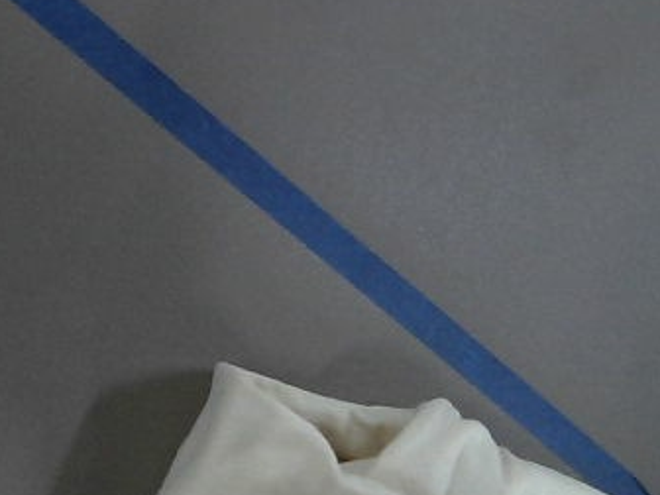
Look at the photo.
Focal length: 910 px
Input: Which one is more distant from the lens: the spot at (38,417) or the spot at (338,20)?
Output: the spot at (338,20)
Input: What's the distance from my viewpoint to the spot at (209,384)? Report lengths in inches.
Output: 8.0 inches
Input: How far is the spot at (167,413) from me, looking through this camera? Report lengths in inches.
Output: 7.8 inches
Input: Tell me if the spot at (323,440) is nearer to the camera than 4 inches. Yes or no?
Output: no
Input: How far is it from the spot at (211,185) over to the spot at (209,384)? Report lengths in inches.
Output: 1.8 inches
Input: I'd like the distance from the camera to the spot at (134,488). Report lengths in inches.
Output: 7.6 inches
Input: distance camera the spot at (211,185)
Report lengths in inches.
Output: 8.1 inches
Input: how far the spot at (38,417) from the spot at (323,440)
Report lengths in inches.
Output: 2.5 inches
